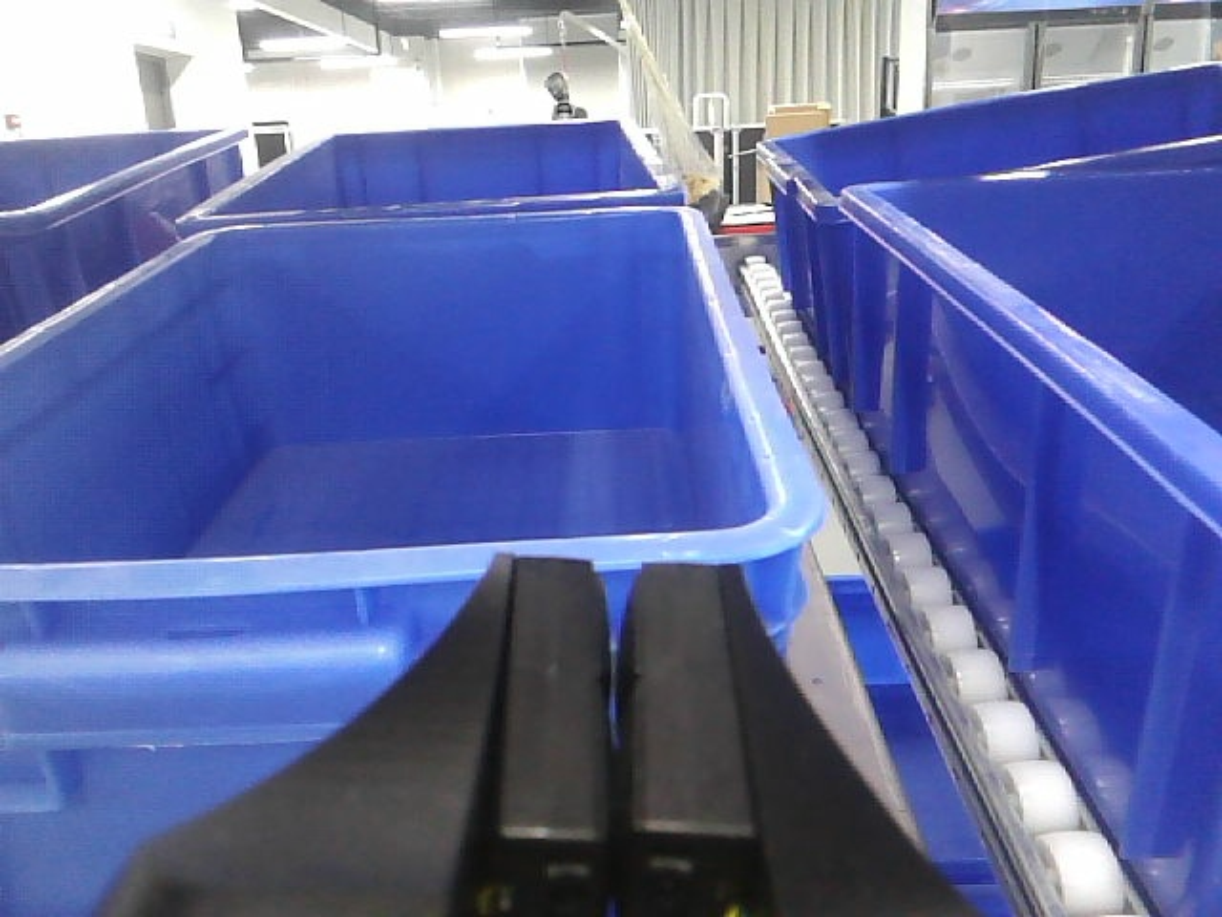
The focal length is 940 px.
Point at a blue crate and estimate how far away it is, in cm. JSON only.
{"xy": [566, 163], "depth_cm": 109.6}
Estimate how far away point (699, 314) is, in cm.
46.7
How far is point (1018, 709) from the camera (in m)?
0.418
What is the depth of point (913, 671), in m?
0.482
